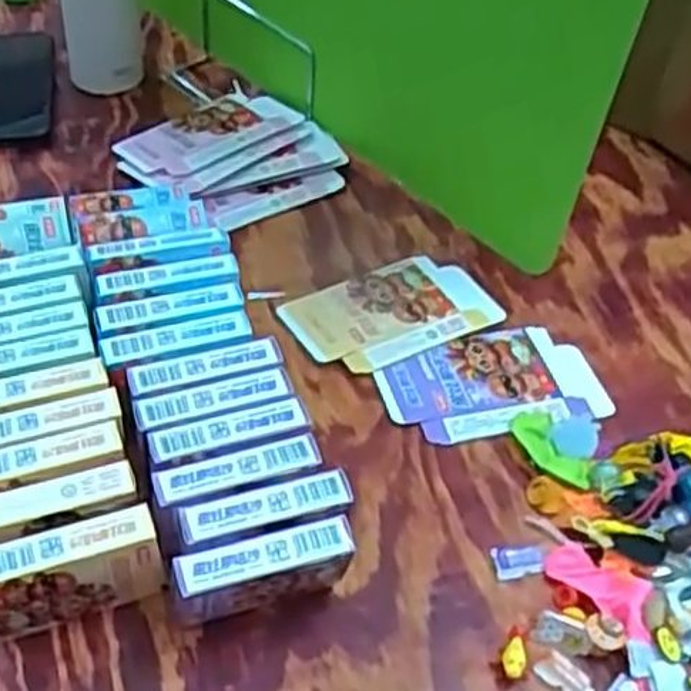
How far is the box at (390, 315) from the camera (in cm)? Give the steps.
Opposite edges: (302, 347), (477, 282)
True size ≈ 13.5 cm
Apparent size = √((477 − 302)² + (347 − 282)²) = 187 px
Focal length ≈ 940 px
Distance = focal length × true size / apparent size = 940 × 13.5 / 187 = 67.9 cm
